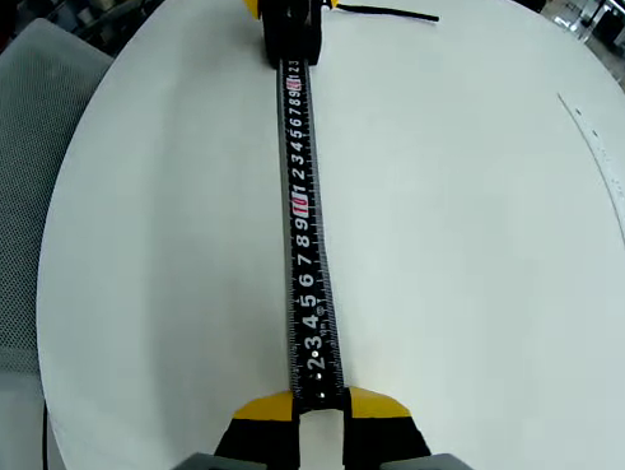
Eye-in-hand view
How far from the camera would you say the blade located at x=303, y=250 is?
The camera is 13 centimetres from the blade located at x=303, y=250.
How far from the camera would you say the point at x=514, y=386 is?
The camera is 11 centimetres from the point at x=514, y=386.
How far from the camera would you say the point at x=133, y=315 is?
The camera is 13 centimetres from the point at x=133, y=315.
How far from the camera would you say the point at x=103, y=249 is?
The camera is 15 centimetres from the point at x=103, y=249.
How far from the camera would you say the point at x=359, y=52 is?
The camera is 19 centimetres from the point at x=359, y=52.
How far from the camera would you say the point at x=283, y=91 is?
The camera is 17 centimetres from the point at x=283, y=91.
